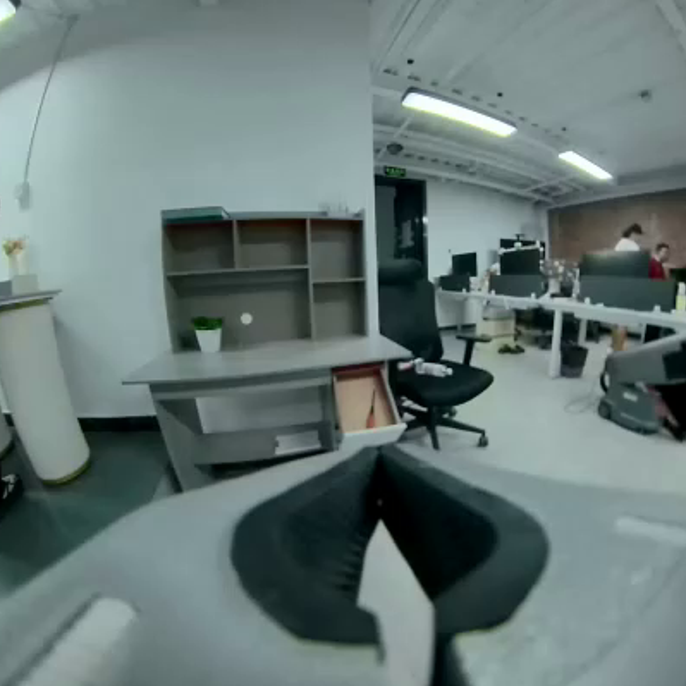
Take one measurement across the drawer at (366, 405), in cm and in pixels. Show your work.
Physical size ≈ 22.1 cm
Opposite edges: (335, 409), (393, 403)
Size in pixels = √((393 - 335)² + (409 - 403)²) = 58 px
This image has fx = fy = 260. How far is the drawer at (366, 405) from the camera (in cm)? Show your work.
Depth = focal length · physical size / size in pixels = 260 · 22.1 / 58 = 99.1 cm
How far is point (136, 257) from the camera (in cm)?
103.1
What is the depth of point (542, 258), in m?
2.475
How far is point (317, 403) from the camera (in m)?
1.357
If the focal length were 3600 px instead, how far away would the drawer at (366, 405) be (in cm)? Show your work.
Depth = focal length · physical size / size in pixels = 3600 · 22.1 / 58 = 1371.7 cm
